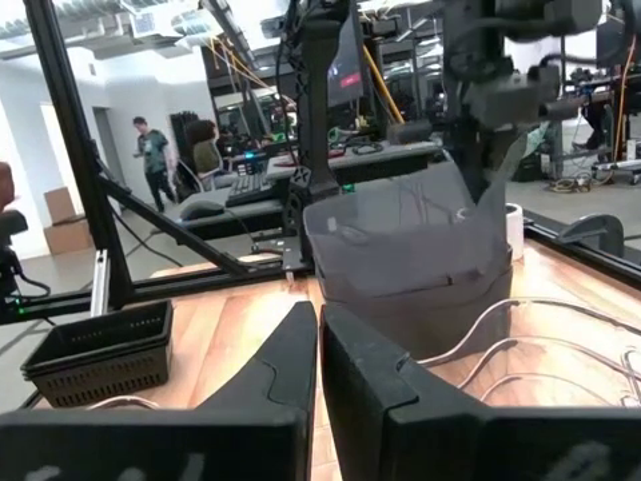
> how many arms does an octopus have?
eight arms
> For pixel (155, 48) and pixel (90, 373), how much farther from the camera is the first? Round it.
4.0 m
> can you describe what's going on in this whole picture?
a dark gripper points out over a light wooden tabletop with a small black basket, a greyish see-through bin and some loose white cables on it. behind it is a busy workshop or lab with black metal frames, computer gear and lots of wiring. a couple of people are in the background on the left, near a white wall.
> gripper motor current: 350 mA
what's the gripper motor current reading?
350 mA
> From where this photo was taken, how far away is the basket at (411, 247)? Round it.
0.4 m
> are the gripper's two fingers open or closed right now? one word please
closed
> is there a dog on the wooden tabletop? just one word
no
